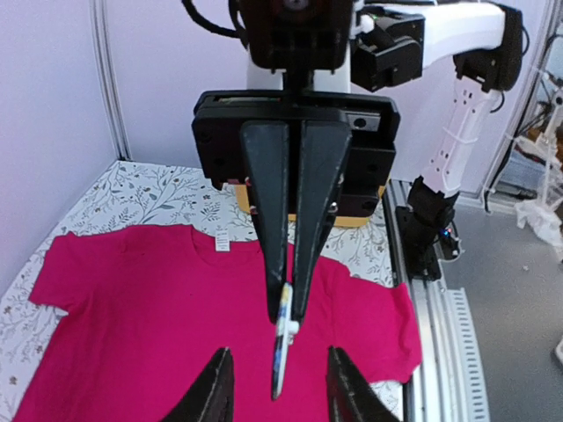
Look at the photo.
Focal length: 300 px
> How far away does the red cloth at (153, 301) sit from the point where this was shot in cm? Leave out the unit.
43.2
> Which way is the red cloth, left or right of the gripper jaws?
left
